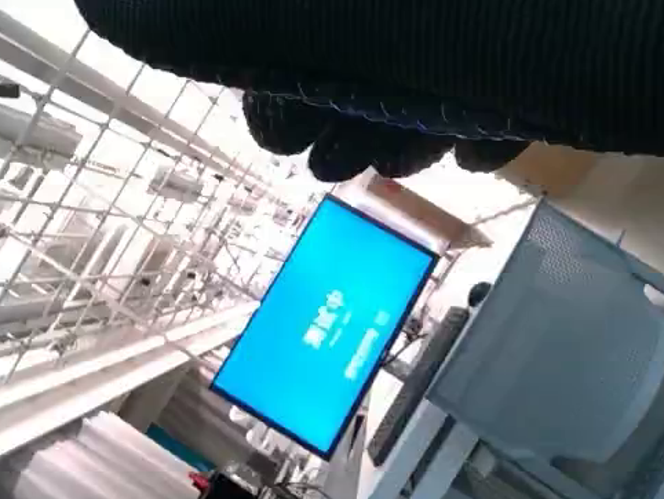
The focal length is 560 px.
Prompt: How far from the camera would you say point [196, 35] is? (in meters) Leave out the unit.
Response: 0.071

Prompt: For this image, determine the depth of point [551, 106]. (in meters) Leave out the unit.
Response: 0.058

Prompt: Measure the straight-line distance from point [464, 19] to point [551, 106]. (in meters) Leave out the unit.
Response: 0.013

Prompt: What is the distance between the camera and point [292, 43]? (in meters) Leave out the unit.
Response: 0.066

Prompt: 0.1 metres — is point [360, 33] closer than that to the camera? Yes or no?
Response: Yes

Prompt: I need the actual distance from point [146, 3] to point [360, 33], not the on-screen one. (in meters) Leave out the unit.
Response: 0.031

Prompt: Point [146, 3] — depth? (in meters) Leave out the unit.
Response: 0.072

